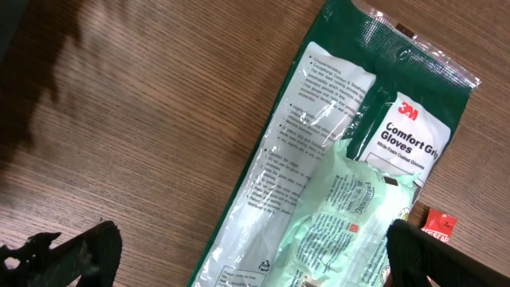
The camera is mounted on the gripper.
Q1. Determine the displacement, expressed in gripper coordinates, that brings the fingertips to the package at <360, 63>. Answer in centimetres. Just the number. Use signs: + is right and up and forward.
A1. [7.3, 4.4, 11.6]

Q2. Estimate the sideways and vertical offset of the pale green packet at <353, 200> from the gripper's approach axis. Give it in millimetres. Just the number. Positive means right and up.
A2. [58, -24]

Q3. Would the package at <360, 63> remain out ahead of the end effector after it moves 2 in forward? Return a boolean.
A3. True

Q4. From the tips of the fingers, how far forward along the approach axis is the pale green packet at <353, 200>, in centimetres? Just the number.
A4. 5.0

